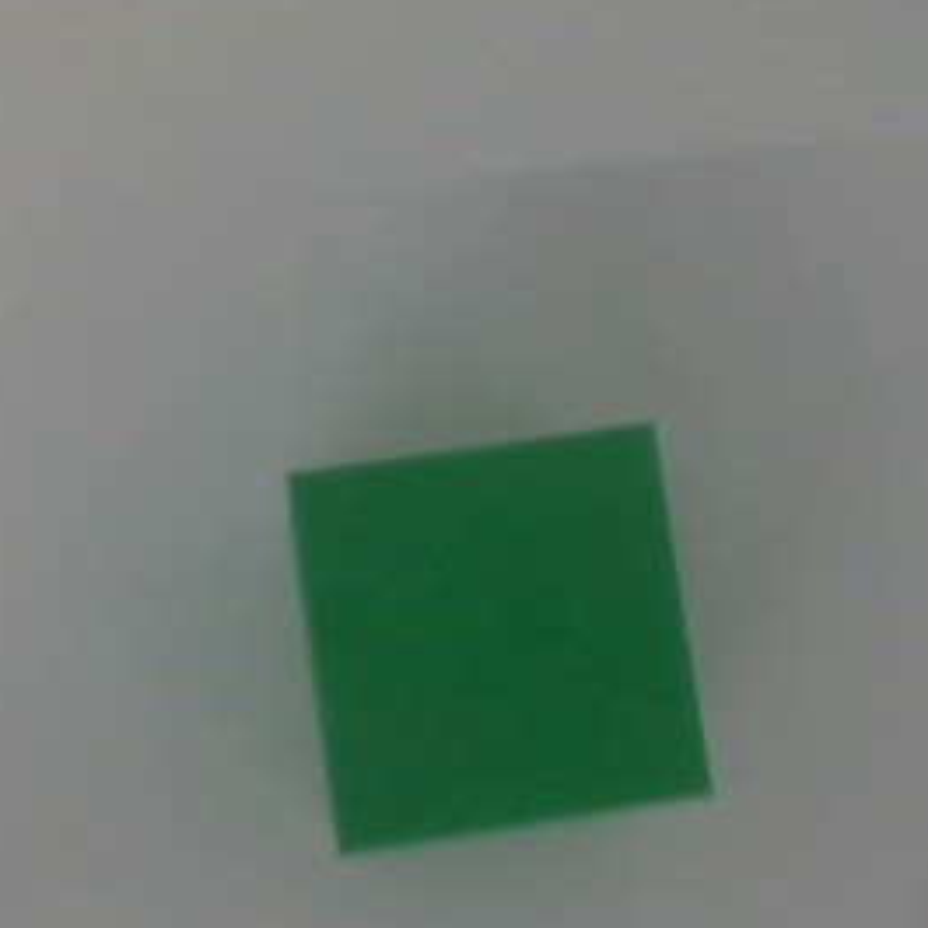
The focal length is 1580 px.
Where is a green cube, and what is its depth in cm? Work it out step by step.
Location: (488, 586)
Edge pixels: (468, 450), (525, 820)
Size in pixels = √((525 - 468)² + (820 - 450)²) = 374 px
Physical size ≈ 4.8 cm
Distance = focal length × physical size / size in pixels = 1580 × 4.8 / 374 = 20.3 cm
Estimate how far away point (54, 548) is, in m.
0.249
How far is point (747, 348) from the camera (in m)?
0.263
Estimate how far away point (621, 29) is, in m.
0.267
